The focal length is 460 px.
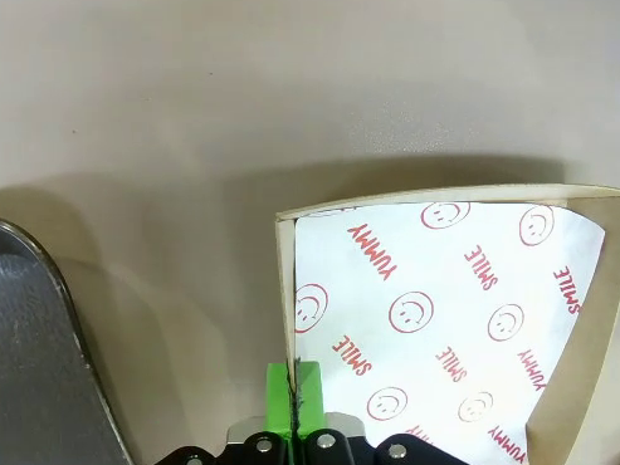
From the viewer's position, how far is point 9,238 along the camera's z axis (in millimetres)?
126

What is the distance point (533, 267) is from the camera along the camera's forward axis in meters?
0.157

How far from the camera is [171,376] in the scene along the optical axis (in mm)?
170

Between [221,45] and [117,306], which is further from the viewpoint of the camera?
[117,306]

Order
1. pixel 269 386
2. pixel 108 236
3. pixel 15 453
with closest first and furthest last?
pixel 269 386
pixel 108 236
pixel 15 453

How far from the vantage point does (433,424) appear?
177 millimetres

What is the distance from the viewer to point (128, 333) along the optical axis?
0.163m

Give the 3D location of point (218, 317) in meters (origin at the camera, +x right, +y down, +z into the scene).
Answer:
(-0.034, 0.031, 0.165)

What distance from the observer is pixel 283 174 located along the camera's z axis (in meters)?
0.152

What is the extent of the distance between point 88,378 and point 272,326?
0.080m

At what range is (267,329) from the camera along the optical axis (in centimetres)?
16.8

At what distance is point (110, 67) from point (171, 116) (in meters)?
0.028

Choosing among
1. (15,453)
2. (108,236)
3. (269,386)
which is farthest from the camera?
(15,453)

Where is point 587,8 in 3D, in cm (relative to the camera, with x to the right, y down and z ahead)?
(11.1, -9.1, 14.3)

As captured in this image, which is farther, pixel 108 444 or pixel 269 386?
pixel 108 444

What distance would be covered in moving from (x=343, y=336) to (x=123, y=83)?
115 mm

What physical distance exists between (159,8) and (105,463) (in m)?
0.191

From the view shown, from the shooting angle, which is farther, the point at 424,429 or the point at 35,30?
the point at 424,429

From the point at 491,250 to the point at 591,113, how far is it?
0.074m

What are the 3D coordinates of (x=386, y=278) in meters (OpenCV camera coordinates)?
(0.026, 0.015, 0.151)

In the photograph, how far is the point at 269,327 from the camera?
0.551 ft

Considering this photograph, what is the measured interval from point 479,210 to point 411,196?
0.028 meters

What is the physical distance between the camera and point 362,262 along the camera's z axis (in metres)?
0.148
